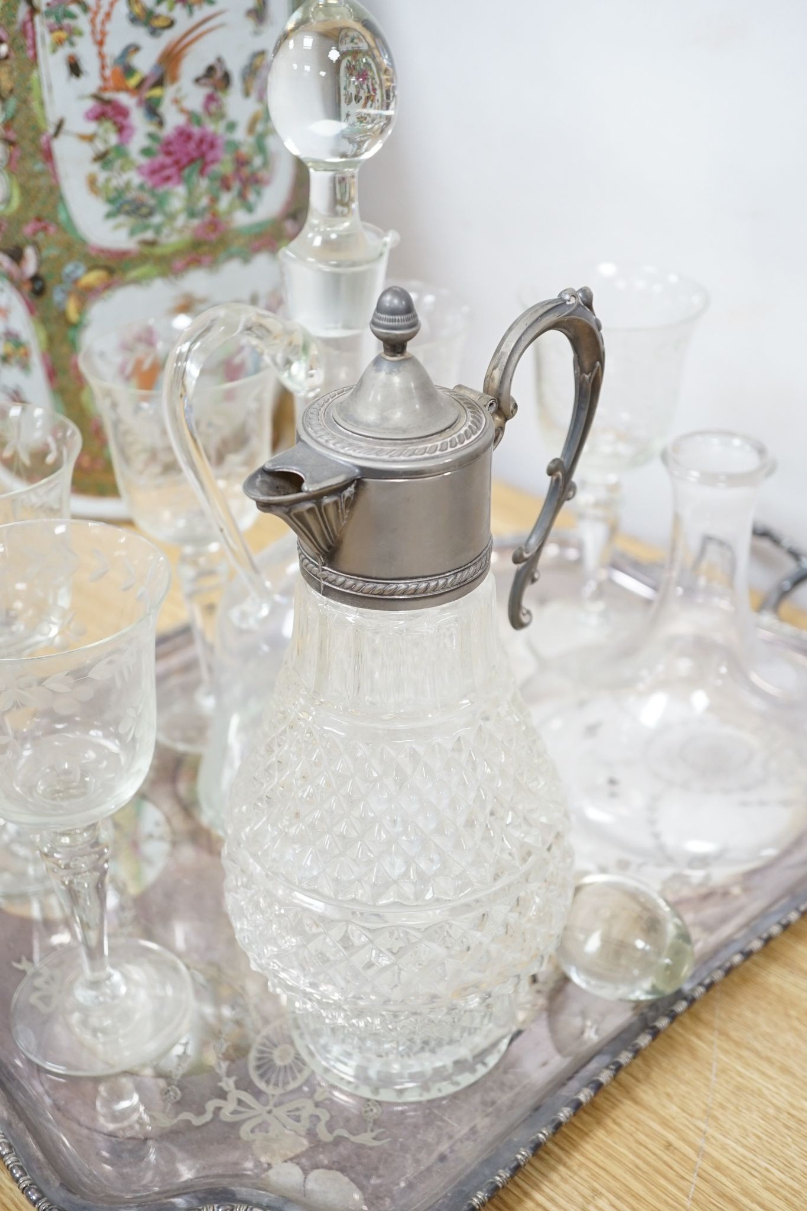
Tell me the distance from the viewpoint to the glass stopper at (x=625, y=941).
approx. 67.0 cm
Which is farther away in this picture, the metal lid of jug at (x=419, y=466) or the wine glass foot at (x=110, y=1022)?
the wine glass foot
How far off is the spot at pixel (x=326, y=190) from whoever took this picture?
approx. 66.7 cm
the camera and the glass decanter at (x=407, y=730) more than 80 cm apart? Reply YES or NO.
NO
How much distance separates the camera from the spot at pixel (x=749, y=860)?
approx. 73.5 cm
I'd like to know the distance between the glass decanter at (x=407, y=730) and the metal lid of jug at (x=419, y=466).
approx. 9.4 cm
